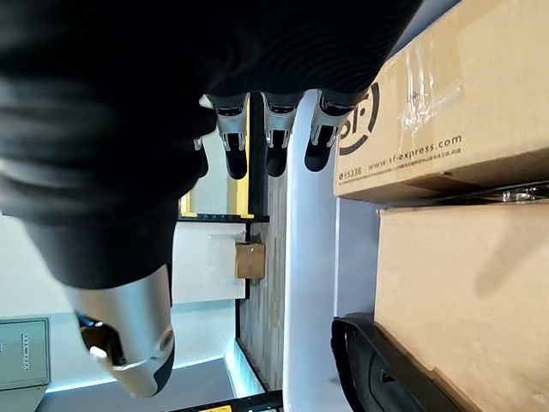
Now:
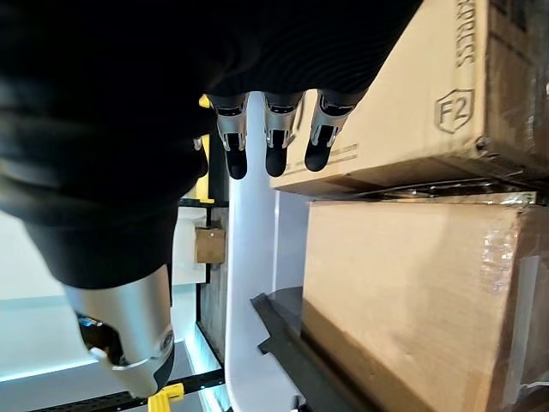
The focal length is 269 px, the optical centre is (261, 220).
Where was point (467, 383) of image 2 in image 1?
out of view
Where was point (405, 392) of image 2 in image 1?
out of view
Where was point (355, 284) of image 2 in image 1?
[451, 305]
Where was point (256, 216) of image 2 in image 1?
[316, 227]
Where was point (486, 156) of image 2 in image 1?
out of view
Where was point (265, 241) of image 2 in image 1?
[325, 255]
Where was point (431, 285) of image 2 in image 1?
out of view
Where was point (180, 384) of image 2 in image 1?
[228, 407]
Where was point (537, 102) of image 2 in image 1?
out of view
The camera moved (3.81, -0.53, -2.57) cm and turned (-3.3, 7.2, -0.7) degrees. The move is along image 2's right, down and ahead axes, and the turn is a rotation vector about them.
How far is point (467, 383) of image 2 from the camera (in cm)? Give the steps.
In image 1: out of view, so can't triangulate
Depth: about 19.5 cm
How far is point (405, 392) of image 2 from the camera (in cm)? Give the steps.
In image 1: out of view, so can't triangulate
Depth: about 24.2 cm
